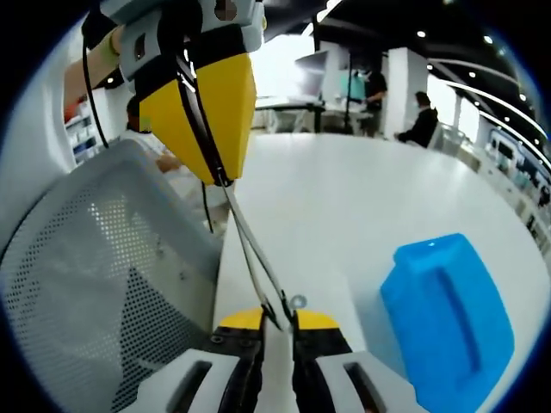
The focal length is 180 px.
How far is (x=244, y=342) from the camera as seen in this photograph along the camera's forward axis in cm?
6.4

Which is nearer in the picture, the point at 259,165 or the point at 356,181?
the point at 356,181

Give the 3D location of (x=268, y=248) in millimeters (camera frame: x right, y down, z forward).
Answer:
(-11, 31, 201)

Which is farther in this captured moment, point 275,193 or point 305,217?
point 275,193

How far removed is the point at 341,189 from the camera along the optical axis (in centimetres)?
29.6

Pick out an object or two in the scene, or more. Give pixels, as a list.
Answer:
- tweezers (256, 246)

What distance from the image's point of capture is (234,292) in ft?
0.522

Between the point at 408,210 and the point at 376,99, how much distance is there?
210.3cm

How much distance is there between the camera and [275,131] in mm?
1887

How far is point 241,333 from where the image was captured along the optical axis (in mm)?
72

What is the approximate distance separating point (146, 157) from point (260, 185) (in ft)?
0.652

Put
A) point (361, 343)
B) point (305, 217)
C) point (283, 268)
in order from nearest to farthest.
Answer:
point (361, 343) < point (283, 268) < point (305, 217)

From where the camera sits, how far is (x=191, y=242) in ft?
0.571

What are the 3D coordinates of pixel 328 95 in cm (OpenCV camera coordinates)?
(103.4, -253.9, 298.8)

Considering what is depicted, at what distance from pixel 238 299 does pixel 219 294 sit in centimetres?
1.9

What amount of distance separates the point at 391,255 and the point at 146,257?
0.259 m

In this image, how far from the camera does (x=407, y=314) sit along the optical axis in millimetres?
103

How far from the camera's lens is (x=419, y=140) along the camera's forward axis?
115.8 cm
